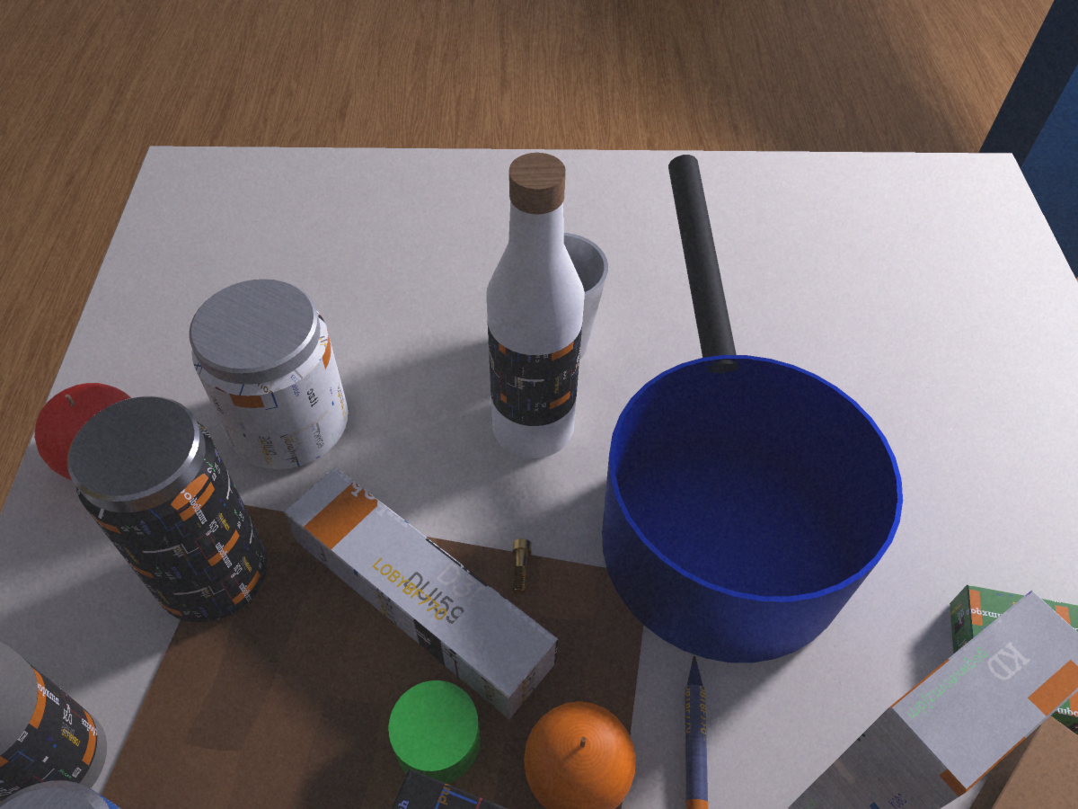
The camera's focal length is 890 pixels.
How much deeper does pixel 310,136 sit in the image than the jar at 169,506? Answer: 159.4 centimetres.
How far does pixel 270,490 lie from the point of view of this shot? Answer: 62.0 centimetres.
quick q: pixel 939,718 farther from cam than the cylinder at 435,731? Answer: Nope.
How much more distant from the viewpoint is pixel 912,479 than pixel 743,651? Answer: 10.0 centimetres.
